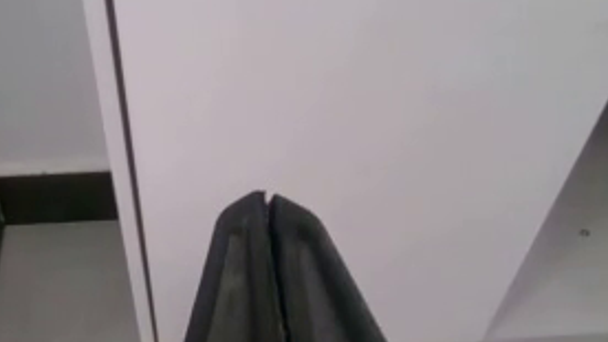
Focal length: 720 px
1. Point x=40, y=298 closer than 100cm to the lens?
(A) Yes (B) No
A
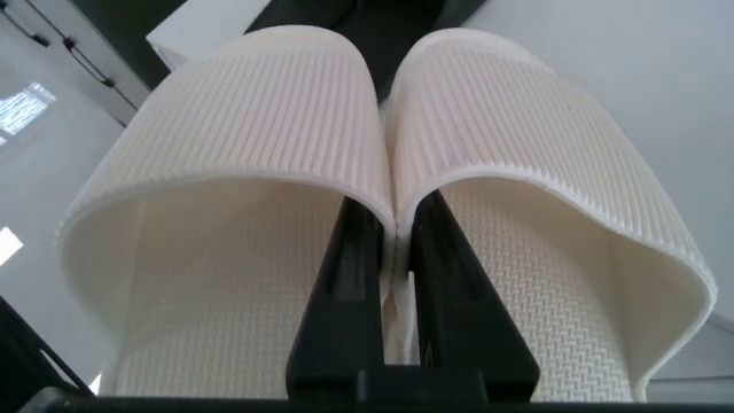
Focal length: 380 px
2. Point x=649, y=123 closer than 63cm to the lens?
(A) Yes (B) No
A
